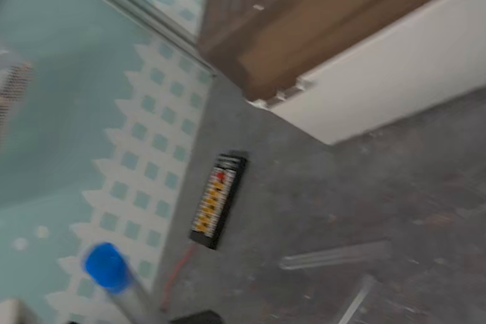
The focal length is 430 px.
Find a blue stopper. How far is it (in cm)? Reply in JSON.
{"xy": [107, 267], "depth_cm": 19.7}
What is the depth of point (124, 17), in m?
0.857
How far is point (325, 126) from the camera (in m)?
0.504
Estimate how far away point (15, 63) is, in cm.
60.6
